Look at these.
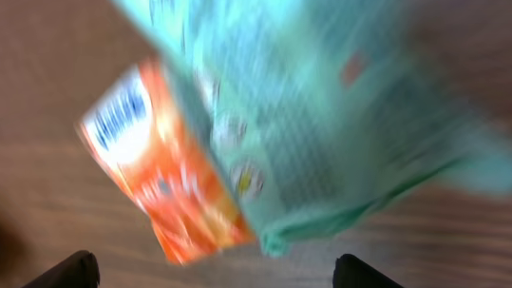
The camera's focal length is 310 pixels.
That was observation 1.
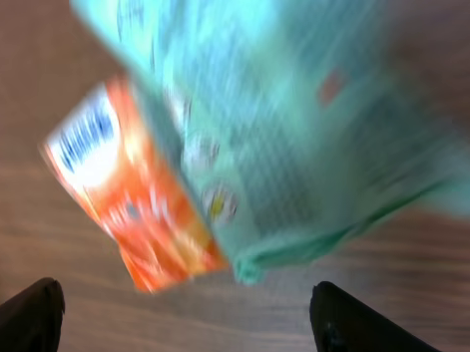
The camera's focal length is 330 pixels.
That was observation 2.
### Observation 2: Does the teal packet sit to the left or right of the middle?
right

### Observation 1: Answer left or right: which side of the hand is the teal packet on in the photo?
right

